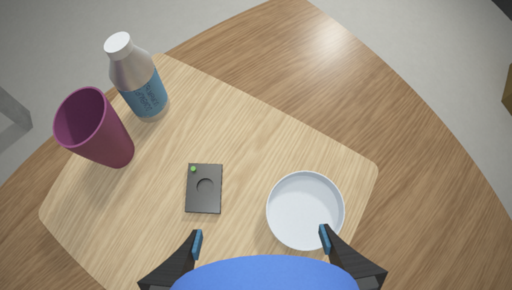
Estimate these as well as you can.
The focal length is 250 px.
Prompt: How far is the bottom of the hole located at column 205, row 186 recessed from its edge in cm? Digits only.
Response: 0.6

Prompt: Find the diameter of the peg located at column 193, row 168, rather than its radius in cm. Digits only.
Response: 0.6

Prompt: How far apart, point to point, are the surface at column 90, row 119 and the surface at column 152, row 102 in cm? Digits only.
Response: 8.4

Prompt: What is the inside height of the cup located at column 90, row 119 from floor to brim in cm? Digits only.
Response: 9.9

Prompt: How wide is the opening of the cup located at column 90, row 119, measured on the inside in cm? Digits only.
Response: 6.7

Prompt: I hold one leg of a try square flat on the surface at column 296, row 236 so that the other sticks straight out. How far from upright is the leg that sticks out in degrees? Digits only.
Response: 0

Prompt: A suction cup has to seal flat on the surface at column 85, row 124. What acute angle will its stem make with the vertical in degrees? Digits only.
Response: 84

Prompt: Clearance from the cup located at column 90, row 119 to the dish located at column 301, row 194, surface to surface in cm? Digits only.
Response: 17.9

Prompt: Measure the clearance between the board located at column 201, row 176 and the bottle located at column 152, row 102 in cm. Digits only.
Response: 8.1

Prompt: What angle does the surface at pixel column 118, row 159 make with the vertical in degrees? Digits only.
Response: 8

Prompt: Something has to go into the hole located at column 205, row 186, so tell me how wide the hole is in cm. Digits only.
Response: 2.1

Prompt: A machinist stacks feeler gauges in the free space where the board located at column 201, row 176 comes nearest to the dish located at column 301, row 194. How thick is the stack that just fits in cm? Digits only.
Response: 5.2

